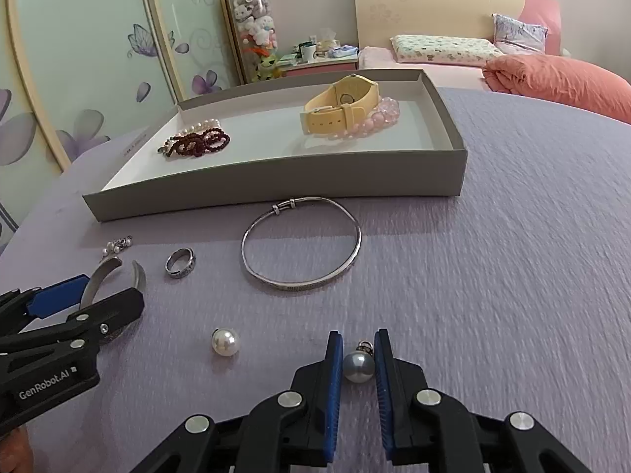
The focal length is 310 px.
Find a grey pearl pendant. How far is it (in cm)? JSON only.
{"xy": [358, 365], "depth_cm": 11.6}
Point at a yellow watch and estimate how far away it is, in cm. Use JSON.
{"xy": [349, 111], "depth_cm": 22.3}
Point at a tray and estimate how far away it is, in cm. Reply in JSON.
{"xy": [418, 156], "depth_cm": 16.5}
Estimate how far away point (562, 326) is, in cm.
12.5
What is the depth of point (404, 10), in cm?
143.4
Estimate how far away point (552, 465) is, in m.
0.047
